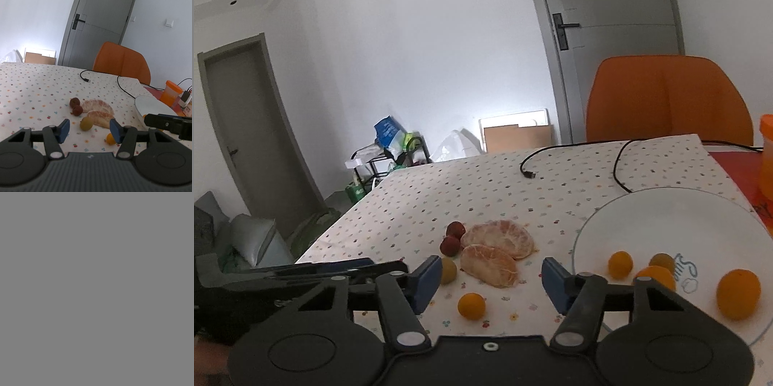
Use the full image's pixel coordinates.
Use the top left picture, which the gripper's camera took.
### Please estimate how far the orange-lidded cup seen at (x=170, y=93) lies from the green-yellow fruit seen at (x=86, y=123).
1. 98.9 centimetres
2. 45.9 centimetres
2

### How broad is the green-yellow fruit seen at (x=86, y=123)?
1. 3.8 centimetres
2. 2.6 centimetres
2

### Who is nearer to the camera, the orange chair seen at (x=121, y=61) or the white plate seen at (x=147, y=103)?
1. the orange chair
2. the white plate
2

### Tell me which of the green-yellow fruit seen at (x=86, y=123) and the orange-lidded cup seen at (x=170, y=93) sits nearer to the lens.
1. the orange-lidded cup
2. the green-yellow fruit
2

